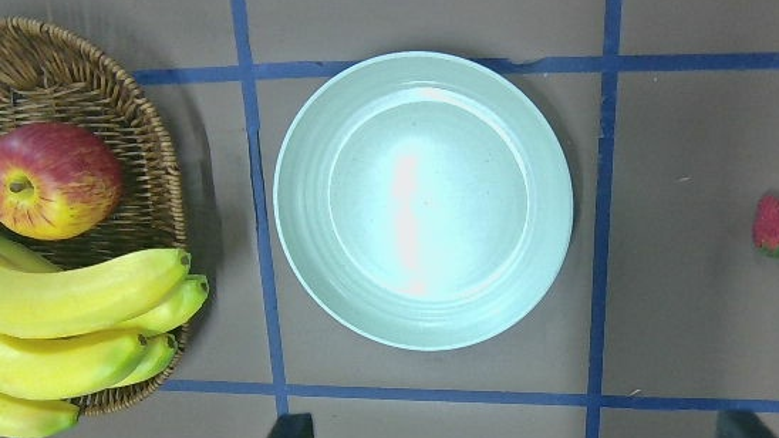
Is a small cleared corner of the counter enough for the red strawberry at 778,228 if it's enough for the plate at 421,196?
yes

Is the plate at 421,196 more likely than the red strawberry at 778,228 to fit entirely within the robot hand?
no

In standard image coordinates, is the x value of the red strawberry at 778,228 greater than half the image width?
yes

